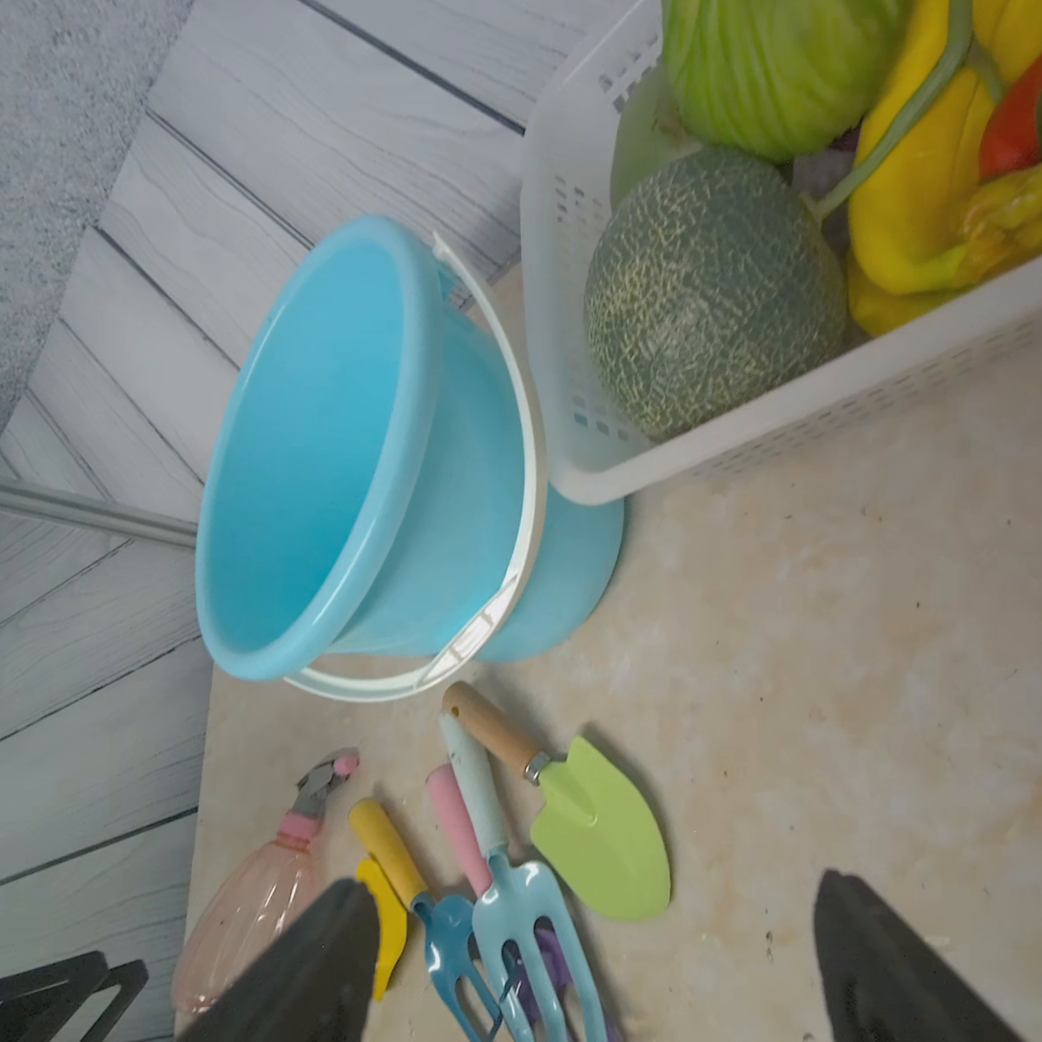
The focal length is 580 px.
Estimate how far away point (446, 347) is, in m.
0.24
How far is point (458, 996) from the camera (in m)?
0.38
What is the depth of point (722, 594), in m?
0.32
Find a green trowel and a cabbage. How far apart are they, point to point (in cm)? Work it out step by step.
Green trowel: pixel (594, 830), depth ≈ 33.8 cm
Cabbage: pixel (774, 67), depth ≈ 21.0 cm
Gap across the image ≈ 31.9 cm
Depth gap = 33.8 - 21.0 = 12.8 cm
Total distance = sqrt(gap across the image^2 + depth gap^2) = sqrt(31.9^2 + 12.8^2) = 34.4 cm
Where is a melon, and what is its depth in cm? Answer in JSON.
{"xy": [715, 284], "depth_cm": 22.1}
